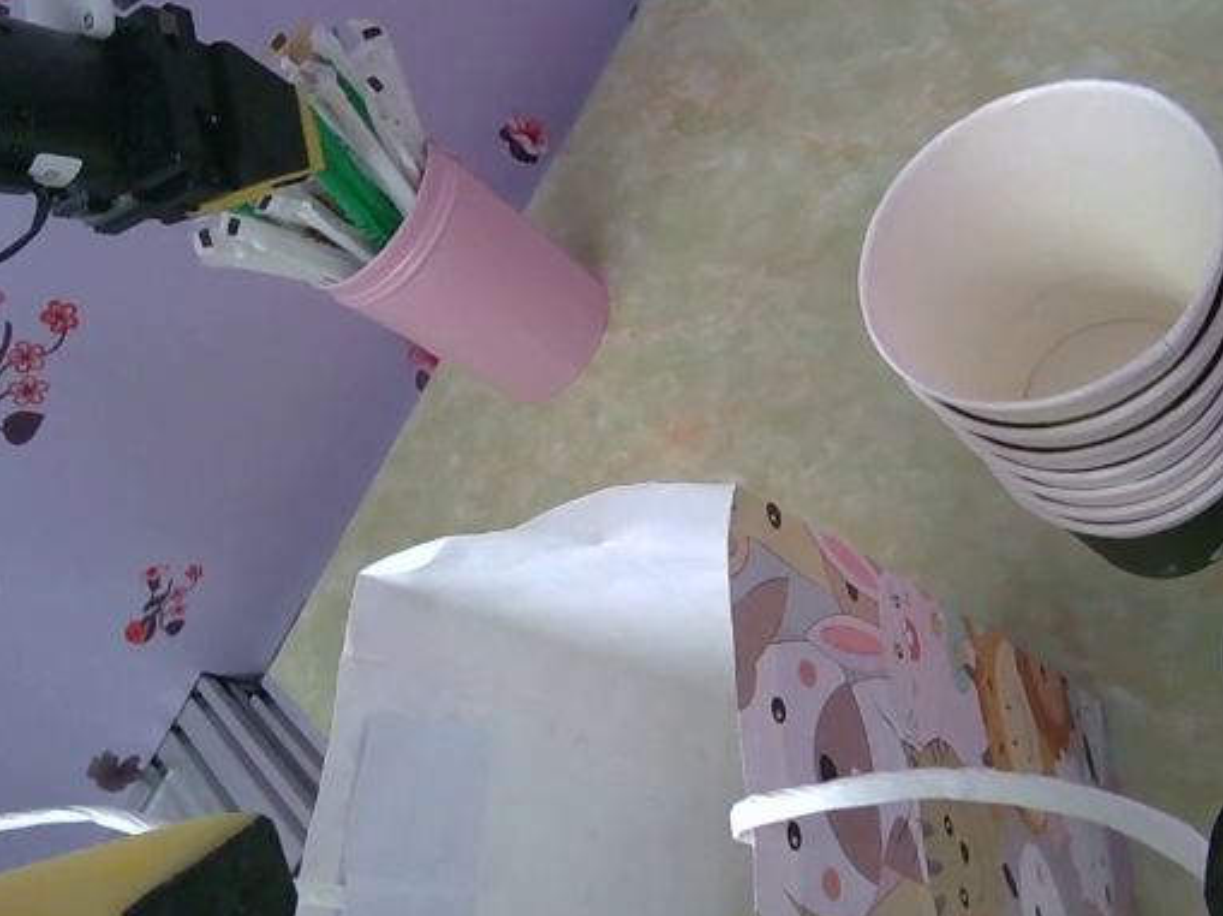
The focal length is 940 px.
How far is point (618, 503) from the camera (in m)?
0.194
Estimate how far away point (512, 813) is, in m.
0.254
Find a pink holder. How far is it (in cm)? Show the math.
Pixel: (469, 280)
Opposite edges: (438, 358), (531, 224)
Span in the image = √((531 - 438)² + (358 - 224)²) = 163 px
True span ≈ 10.0 cm
Distance from the camera = focal length · true span / span in the image = 940 · 10.0 / 163 = 57.7 cm
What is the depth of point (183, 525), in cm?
68.4
